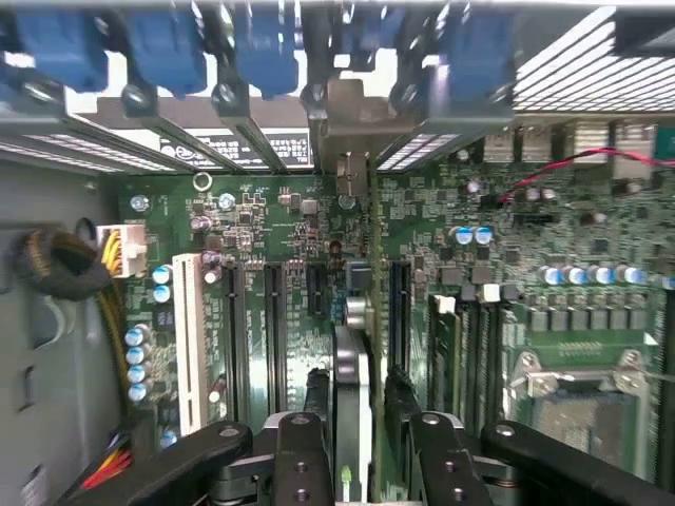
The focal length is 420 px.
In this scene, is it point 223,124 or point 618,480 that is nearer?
point 618,480

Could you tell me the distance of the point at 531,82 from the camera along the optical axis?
0.13 metres

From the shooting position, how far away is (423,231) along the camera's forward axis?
0.676 feet

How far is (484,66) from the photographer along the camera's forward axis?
0.273ft

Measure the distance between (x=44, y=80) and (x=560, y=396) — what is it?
9.62 inches

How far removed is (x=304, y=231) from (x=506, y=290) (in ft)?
0.33

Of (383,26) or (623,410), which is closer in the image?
(383,26)

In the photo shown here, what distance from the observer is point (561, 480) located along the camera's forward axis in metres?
0.08

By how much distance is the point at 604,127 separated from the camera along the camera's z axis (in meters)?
0.18

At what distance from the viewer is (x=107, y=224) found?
198 mm

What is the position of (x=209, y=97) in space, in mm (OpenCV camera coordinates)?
(-28, -36, 92)

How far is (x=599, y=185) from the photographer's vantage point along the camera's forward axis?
0.679 feet

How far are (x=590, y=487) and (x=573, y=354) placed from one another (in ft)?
0.51

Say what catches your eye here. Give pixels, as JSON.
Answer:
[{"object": "gpu", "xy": [353, 369]}]

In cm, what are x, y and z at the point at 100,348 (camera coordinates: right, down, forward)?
(-11.1, 4.3, 19.4)

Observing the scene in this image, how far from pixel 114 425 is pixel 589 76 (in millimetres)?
244

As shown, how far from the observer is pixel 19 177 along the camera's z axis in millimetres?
144

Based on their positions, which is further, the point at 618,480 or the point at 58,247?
the point at 58,247
